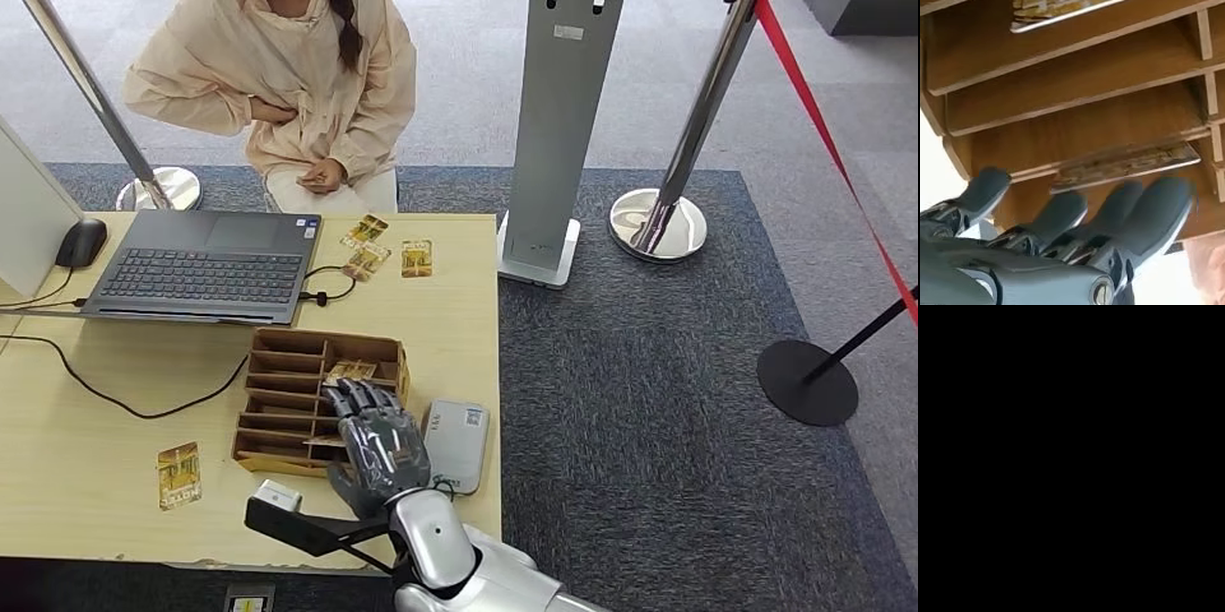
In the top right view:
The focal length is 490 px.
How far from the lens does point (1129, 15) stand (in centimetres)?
15.1

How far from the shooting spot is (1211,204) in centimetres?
22.6

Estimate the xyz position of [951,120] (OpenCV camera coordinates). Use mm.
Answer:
(-44, -12, 175)

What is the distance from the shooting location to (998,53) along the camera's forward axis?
0.525ft

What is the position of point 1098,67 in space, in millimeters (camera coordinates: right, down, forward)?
(9, -30, 172)

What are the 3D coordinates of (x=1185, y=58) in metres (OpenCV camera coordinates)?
(0.039, -0.033, 0.168)

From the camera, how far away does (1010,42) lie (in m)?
0.160

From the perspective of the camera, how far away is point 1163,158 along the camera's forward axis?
184 millimetres

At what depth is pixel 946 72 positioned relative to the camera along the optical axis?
16.3cm

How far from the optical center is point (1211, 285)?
83.8 centimetres

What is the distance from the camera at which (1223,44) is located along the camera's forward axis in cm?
16.7

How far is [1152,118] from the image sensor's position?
0.610 feet
